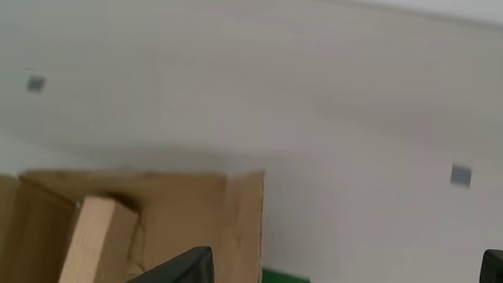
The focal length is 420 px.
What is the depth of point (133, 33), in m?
0.608
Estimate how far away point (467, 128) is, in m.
0.530
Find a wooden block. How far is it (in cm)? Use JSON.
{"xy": [96, 262], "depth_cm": 42.5}
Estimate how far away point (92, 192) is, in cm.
47.5
